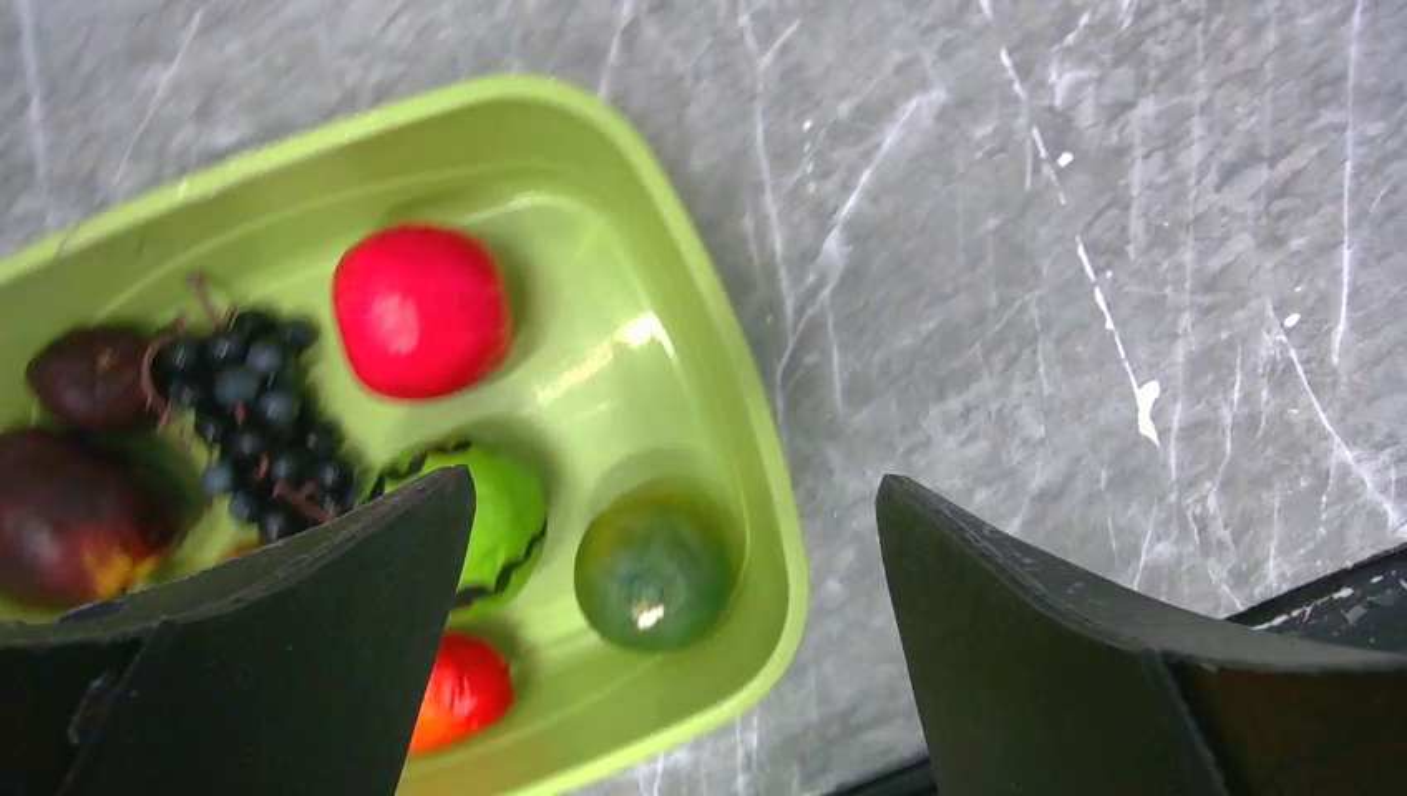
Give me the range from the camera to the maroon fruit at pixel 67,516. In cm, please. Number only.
29.9
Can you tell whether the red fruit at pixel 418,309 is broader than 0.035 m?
yes
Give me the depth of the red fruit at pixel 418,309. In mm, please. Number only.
284
